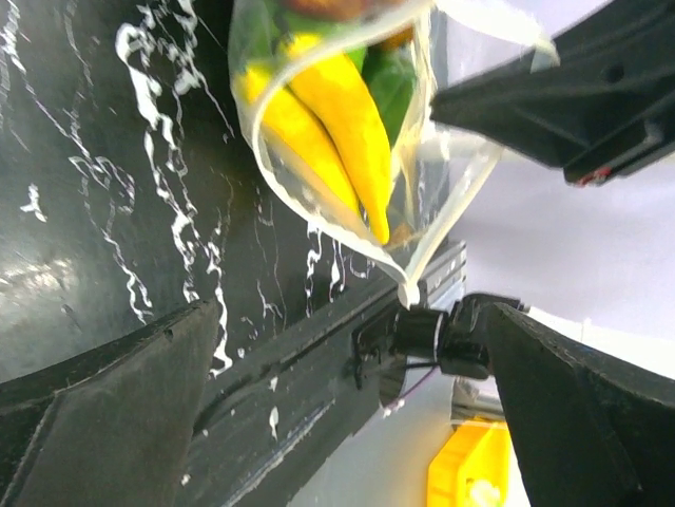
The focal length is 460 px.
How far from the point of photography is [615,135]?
21.1 centimetres

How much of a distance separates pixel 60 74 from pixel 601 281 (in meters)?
0.74

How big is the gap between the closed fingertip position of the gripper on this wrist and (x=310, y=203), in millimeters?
105

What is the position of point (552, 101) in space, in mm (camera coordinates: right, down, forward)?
(99, -70, 206)

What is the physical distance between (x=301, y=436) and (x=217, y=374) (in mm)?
128

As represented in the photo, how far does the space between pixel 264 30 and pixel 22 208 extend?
0.450 ft

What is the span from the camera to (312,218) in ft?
0.75

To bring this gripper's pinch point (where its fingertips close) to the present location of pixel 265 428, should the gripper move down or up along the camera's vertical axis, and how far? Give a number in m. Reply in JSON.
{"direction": "down", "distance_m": 0.122}

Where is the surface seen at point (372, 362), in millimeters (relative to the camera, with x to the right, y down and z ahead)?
(40, 121, 505)

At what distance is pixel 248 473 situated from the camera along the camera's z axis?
0.35 metres

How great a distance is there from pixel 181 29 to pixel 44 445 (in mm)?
261

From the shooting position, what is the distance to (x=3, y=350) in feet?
0.67

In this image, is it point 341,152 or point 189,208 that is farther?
point 341,152

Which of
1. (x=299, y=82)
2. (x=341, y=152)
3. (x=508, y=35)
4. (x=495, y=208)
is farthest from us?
(x=495, y=208)

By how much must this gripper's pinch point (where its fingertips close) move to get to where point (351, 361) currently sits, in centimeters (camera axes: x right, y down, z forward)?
(1.2, 9.6, 33.5)

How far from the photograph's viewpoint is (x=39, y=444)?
69 millimetres

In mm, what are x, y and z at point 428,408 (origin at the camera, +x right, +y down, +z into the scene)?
(143, 242, 704)

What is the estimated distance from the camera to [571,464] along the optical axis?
89mm

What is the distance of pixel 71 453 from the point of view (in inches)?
3.01

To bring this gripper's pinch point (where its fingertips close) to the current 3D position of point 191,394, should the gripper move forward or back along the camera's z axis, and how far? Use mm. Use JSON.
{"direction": "back", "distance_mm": 19}

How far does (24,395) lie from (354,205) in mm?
256

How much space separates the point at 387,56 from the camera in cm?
28.4

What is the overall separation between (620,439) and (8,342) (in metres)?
0.23

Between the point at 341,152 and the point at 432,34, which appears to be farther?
the point at 432,34

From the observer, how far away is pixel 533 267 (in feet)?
2.44

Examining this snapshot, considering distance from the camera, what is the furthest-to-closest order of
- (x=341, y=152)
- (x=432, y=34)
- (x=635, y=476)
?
(x=432, y=34)
(x=341, y=152)
(x=635, y=476)

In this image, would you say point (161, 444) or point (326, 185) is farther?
point (326, 185)
